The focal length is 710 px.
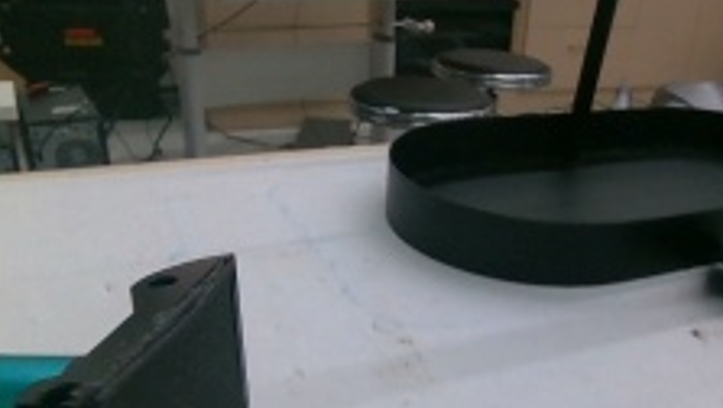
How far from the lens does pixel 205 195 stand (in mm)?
384

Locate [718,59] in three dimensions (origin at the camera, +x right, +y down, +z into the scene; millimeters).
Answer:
(1847, -750, 3508)

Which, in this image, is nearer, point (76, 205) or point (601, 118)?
point (76, 205)

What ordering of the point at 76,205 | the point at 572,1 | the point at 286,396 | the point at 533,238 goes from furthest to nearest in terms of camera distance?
the point at 572,1 > the point at 76,205 > the point at 533,238 > the point at 286,396

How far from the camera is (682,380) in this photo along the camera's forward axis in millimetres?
233

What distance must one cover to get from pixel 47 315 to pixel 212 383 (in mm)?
206

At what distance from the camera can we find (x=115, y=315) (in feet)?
0.890

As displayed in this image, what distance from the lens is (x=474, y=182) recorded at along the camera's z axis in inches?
16.07

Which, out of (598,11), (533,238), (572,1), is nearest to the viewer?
(533,238)

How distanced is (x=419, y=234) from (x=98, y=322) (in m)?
0.137

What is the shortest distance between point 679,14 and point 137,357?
12.185 ft

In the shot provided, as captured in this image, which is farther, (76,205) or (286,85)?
(286,85)

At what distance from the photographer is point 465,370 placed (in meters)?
0.239

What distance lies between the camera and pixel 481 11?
2945 millimetres

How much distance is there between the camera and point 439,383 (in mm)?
231

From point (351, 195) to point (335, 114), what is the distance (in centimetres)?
174.0

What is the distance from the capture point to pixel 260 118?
7.168ft

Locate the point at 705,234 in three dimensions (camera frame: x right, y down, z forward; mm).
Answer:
(158, 14, 306)

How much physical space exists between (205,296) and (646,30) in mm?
3564

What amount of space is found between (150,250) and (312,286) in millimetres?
78

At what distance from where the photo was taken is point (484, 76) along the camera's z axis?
1.767 meters

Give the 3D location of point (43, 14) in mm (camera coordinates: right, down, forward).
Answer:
(-1058, -632, 2580)

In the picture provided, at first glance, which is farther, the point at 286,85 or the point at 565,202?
the point at 286,85
